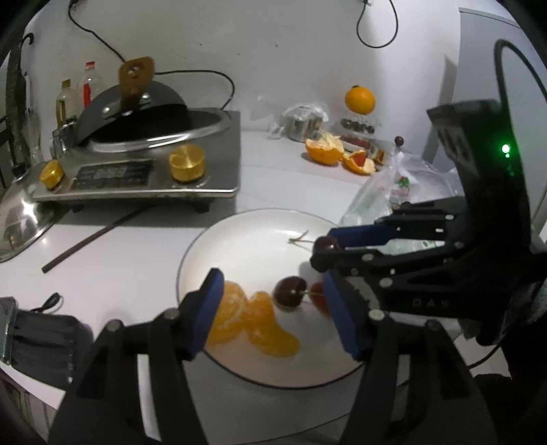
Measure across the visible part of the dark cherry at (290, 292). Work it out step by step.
Physical size ≈ 2.4 cm
Edges: (275, 286), (303, 298)
Size in the image = √((303 - 275)² + (298 - 286)²) = 30 px
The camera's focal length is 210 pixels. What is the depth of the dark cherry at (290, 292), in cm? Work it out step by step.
Depth = focal length · physical size / size in the image = 210 · 2.4 / 30 = 16.8 cm
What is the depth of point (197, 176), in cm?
20.0
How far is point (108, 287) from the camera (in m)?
0.157
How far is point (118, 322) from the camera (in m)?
0.064
